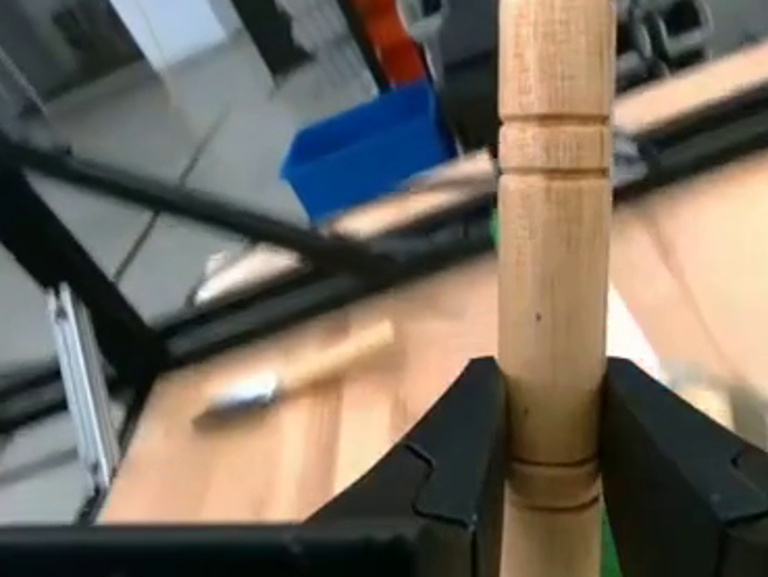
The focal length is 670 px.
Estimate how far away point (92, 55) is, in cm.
490.0
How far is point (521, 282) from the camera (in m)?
0.096
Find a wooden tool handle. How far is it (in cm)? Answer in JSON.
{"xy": [367, 342], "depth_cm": 47.5}
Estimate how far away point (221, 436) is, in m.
0.474
